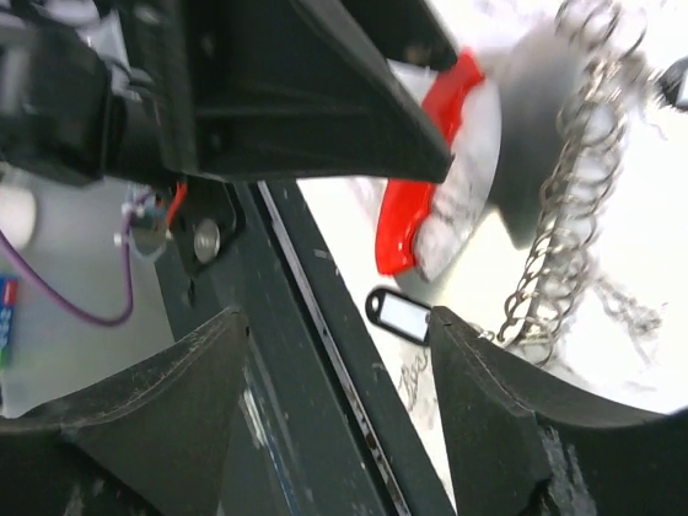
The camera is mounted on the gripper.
Operator: Need to know the nearer one: the spot at pixel (95, 328) or the spot at pixel (364, 259).
Robot: the spot at pixel (364, 259)
Operator: Need to know the nearer one: the spot at pixel (134, 251) or the spot at pixel (111, 109).
Robot: the spot at pixel (111, 109)
Operator: Need to know the nearer one: the spot at pixel (372, 279) or the spot at pixel (521, 487).
Robot: the spot at pixel (521, 487)
Operator: What's the depth of the spot at pixel (622, 25) in this frame?
Robot: approx. 19.2 centimeters
Operator: Estimate how far the spot at pixel (521, 487) lies from the spot at pixel (95, 328) in the physical scene.
Robot: approx. 48.7 centimeters
Operator: How far apart, point to point, are the spot at pixel (364, 259) and the spot at pixel (134, 251)?
Robot: approx. 26.1 centimeters
